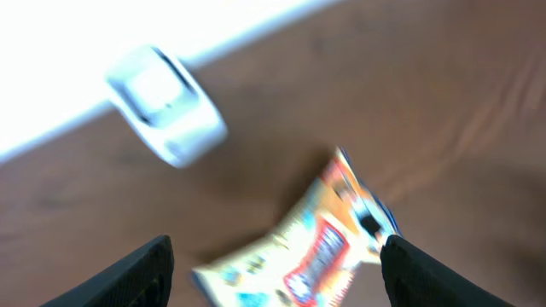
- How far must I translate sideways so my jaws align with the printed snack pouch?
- right: 2.0 centimeters
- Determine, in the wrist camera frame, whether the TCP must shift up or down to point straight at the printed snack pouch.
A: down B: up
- A
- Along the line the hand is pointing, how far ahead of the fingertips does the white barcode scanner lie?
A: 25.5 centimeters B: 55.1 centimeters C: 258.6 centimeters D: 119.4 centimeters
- A
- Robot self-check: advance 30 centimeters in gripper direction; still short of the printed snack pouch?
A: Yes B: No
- B
